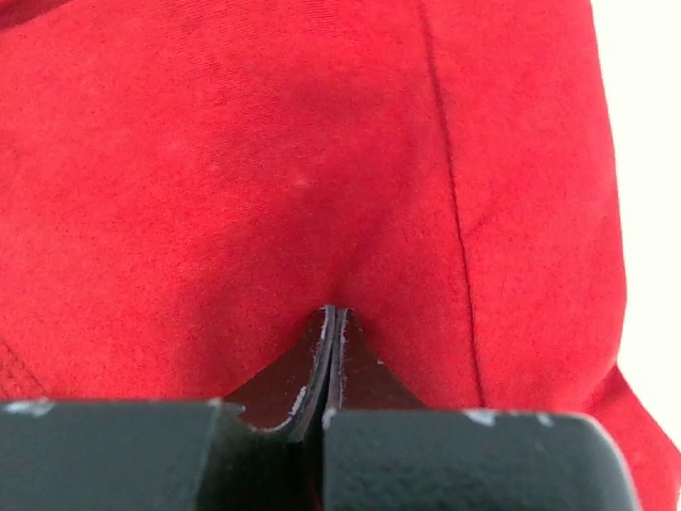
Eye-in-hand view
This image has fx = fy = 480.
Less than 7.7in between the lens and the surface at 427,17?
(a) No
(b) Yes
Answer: (b)
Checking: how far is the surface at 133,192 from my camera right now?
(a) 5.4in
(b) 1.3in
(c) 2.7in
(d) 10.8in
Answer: (a)
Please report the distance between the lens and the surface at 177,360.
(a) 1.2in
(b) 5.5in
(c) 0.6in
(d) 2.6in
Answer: (b)
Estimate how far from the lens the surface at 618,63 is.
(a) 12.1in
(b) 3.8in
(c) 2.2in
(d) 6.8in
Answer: (d)
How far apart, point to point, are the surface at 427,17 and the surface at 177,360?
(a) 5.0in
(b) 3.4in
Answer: (a)
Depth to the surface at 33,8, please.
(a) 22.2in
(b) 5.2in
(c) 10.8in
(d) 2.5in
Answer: (b)
